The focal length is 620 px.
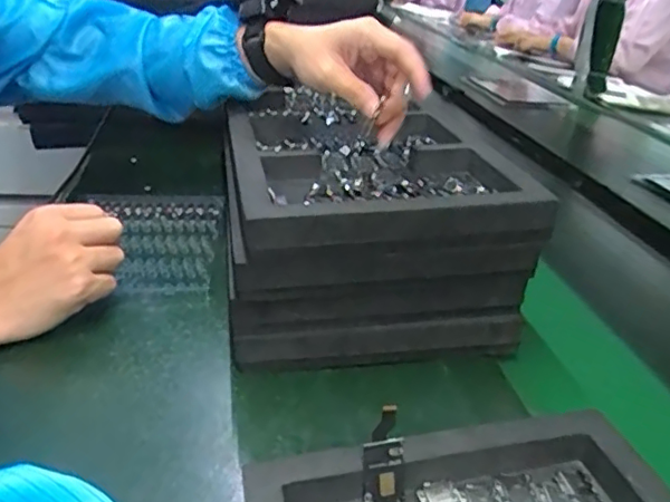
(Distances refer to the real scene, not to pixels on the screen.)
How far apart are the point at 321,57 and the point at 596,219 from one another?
48.7 centimetres

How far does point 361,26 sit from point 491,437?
1.096 feet

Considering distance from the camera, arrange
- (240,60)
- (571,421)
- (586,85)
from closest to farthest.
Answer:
(571,421) < (240,60) < (586,85)

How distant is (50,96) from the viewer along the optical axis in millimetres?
650

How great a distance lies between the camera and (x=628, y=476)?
1.106 feet

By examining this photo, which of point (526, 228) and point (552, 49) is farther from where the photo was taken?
point (552, 49)

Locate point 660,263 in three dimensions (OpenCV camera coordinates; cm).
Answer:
(37.4, 1.5, 70.5)

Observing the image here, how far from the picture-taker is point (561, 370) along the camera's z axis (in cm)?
49.7

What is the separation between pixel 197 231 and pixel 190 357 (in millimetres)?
222

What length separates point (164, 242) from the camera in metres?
0.644

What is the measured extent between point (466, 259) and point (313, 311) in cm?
11.7

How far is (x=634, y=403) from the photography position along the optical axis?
46.8 centimetres

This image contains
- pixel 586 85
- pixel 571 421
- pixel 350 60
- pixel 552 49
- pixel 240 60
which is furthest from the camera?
pixel 552 49

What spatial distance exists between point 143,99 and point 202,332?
0.926ft

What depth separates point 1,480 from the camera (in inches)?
10.12

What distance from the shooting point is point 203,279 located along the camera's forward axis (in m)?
0.575

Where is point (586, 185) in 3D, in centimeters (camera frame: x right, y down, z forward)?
(36.5, -9.5, 89.2)

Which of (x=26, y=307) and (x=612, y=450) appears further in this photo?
(x=26, y=307)

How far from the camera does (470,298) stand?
1.526 feet

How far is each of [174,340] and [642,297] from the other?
0.506 metres

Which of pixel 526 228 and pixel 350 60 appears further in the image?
pixel 350 60

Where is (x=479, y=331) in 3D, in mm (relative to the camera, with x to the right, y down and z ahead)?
(112, 63, 480)

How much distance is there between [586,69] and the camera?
4.731ft
